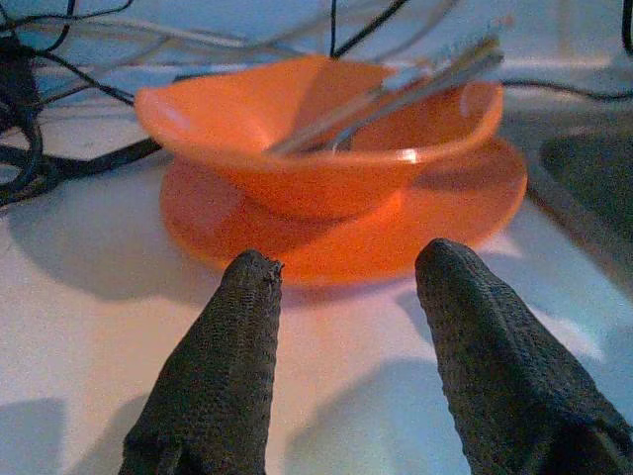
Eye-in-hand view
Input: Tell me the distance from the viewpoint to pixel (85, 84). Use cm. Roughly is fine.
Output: 38 cm.
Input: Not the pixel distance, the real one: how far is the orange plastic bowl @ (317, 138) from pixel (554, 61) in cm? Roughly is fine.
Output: 33 cm.
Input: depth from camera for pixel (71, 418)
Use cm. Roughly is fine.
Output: 14 cm.
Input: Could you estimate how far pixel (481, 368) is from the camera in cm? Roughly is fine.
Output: 7 cm.
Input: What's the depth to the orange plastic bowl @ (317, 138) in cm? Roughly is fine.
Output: 24 cm.
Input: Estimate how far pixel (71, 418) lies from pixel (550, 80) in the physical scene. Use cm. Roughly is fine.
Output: 49 cm.
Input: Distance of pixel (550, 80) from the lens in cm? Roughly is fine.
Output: 42 cm.
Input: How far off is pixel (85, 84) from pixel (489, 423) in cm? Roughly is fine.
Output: 45 cm.
